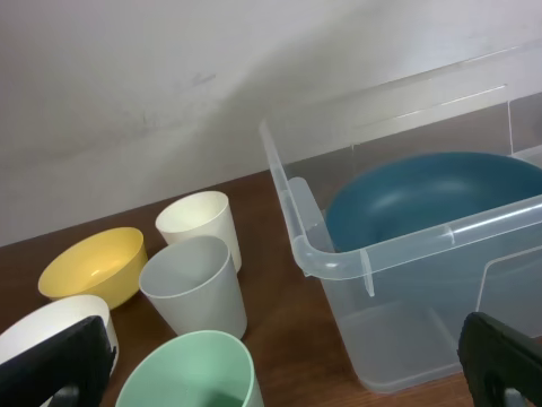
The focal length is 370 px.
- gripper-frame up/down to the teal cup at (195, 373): 5.0 inches down
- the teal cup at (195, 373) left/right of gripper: left
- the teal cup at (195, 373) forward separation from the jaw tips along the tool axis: 3.6 inches
